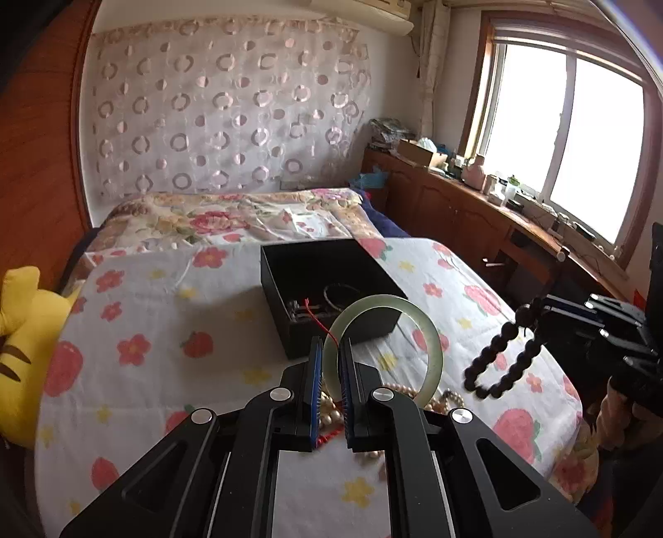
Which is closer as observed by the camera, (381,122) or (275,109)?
(275,109)

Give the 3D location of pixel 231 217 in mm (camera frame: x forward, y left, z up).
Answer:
(1058, 445, 288)

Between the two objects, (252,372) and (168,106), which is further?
(168,106)

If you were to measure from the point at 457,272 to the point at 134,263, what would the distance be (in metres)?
0.557

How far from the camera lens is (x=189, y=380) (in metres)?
0.198

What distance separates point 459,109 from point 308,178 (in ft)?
4.726

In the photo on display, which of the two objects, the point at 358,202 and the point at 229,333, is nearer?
the point at 229,333

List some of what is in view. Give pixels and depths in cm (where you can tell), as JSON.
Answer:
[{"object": "black box", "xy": [290, 269], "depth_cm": 32.2}, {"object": "pale green bangle", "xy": [431, 344]}, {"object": "bed", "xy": [137, 298], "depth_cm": 26.0}]

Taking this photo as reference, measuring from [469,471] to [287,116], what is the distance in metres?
2.145

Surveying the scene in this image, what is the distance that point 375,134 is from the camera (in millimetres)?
1978

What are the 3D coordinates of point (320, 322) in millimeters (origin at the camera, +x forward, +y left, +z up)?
(216, 9, -35)

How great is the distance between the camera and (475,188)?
145.1cm

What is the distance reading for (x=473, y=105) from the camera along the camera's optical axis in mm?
1380

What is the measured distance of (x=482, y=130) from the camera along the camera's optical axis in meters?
1.502

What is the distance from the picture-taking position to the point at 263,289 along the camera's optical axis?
315mm

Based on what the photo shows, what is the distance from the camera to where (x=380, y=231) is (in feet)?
3.841

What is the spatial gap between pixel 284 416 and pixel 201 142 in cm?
205.7

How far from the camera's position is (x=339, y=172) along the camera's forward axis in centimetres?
212.3
